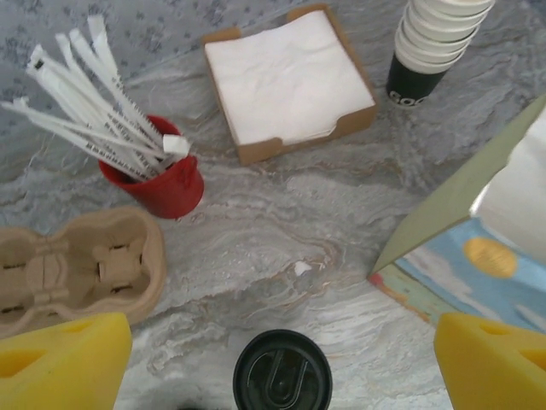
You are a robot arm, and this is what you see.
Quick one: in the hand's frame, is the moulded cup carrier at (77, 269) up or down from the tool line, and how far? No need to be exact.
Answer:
Shift 5in down.
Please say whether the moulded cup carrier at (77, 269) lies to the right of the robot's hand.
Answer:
nope
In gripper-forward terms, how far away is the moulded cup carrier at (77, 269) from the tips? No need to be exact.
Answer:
About 8in along the axis.
